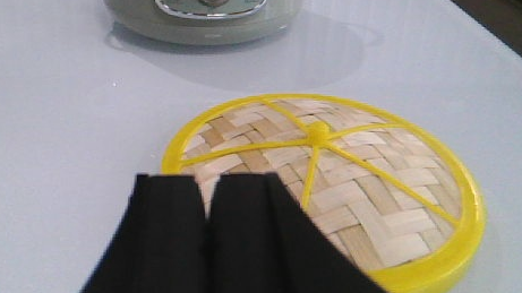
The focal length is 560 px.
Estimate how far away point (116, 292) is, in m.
0.076
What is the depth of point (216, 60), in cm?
60.0
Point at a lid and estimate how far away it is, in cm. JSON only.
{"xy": [382, 188], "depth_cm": 35.6}
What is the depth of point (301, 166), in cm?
36.9
